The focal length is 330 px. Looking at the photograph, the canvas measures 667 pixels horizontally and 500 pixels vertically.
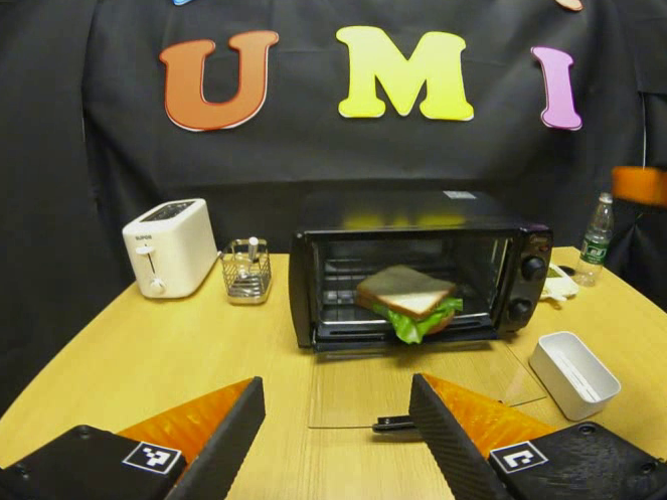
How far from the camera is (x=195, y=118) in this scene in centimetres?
69.3

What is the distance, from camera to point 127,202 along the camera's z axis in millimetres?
770

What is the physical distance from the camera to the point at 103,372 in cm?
34.9

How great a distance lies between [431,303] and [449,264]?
0.189 m

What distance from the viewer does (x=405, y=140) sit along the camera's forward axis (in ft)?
2.397

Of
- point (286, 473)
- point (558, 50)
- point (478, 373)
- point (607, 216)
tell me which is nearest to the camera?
point (286, 473)

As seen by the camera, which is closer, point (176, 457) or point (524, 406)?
point (176, 457)

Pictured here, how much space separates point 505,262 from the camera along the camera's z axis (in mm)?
379

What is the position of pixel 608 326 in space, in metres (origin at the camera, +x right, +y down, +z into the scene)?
(0.485, 0.157, 0.397)

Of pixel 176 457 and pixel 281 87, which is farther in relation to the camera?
pixel 281 87

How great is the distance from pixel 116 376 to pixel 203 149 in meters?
0.615

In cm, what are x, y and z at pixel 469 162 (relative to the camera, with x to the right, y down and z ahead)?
(34.9, -25.6, 74.6)

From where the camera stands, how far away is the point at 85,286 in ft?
2.302

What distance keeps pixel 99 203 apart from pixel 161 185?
222mm

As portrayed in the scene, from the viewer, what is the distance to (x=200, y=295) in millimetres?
576

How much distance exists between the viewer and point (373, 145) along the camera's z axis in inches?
28.89

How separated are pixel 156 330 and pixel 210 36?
0.806m

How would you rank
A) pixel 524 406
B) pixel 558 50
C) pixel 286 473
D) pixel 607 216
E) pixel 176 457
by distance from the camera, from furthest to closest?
pixel 558 50 → pixel 607 216 → pixel 524 406 → pixel 286 473 → pixel 176 457

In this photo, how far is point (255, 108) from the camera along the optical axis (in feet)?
2.291

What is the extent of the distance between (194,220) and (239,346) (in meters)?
0.311

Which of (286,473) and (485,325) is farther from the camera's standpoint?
(485,325)

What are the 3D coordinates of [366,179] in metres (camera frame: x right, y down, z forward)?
(0.080, -0.193, 0.756)

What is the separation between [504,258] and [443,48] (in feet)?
2.234
